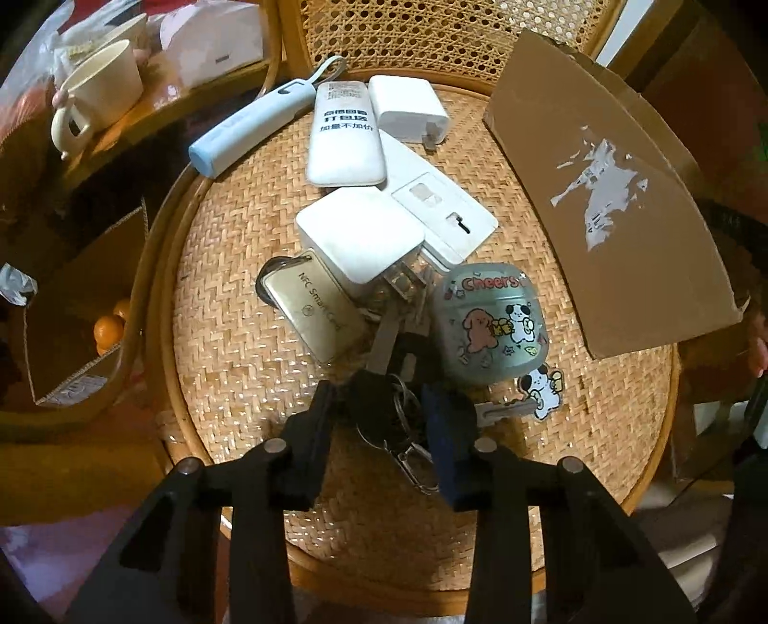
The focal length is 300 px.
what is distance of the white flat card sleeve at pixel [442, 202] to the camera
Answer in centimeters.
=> 16.1 cm
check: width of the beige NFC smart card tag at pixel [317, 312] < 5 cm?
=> yes
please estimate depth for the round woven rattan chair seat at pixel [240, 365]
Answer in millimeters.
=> 135 mm
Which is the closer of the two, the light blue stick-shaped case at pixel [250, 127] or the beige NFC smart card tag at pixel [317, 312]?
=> the beige NFC smart card tag
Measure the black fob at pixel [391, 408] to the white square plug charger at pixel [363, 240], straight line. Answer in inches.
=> 3.0 in
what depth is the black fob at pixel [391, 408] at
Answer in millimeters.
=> 121 mm
